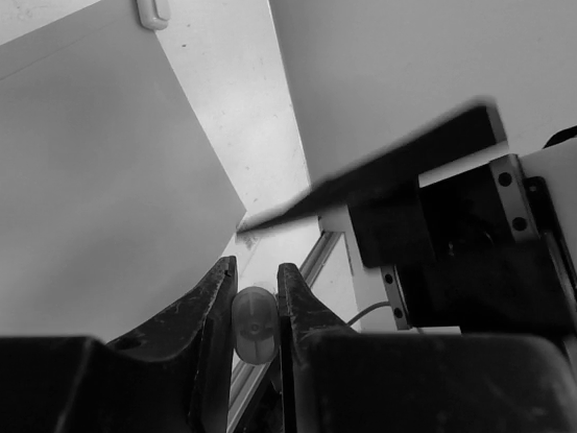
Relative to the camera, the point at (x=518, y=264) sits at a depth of 16.8 cm.
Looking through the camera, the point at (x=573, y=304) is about 16.2 cm away.
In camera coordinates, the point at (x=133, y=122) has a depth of 29.5 cm.
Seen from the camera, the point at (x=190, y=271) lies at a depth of 33.6 cm.
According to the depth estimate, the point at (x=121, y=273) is 27.4 cm from the camera.
